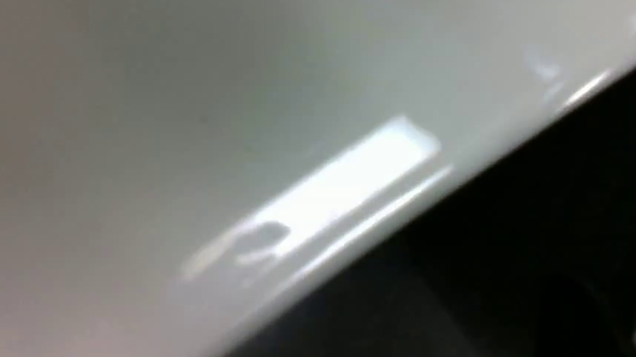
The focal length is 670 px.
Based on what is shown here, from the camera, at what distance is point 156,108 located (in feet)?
0.33

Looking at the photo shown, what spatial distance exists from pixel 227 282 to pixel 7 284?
0.03m

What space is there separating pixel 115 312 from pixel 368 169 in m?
0.05

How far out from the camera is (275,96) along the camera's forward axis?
10.2cm

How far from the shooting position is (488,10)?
9.8cm

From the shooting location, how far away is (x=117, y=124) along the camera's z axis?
99 millimetres

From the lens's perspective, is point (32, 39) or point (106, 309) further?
point (106, 309)

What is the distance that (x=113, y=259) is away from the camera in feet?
0.35

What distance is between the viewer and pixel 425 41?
0.10m

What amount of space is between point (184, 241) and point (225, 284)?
11 millimetres

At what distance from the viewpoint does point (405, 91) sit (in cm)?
10.3

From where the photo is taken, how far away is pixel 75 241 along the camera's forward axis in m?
0.10

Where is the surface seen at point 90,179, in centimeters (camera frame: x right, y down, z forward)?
(-3.3, 0.0, 10.2)

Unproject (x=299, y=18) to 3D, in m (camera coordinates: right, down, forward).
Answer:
(-0.003, -0.023, 0.098)

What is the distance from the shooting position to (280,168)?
107mm

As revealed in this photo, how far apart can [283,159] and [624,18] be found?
0.189ft

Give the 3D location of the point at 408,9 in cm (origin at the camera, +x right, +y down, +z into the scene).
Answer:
(1.3, -2.5, 9.6)

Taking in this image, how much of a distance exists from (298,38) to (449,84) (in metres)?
0.03
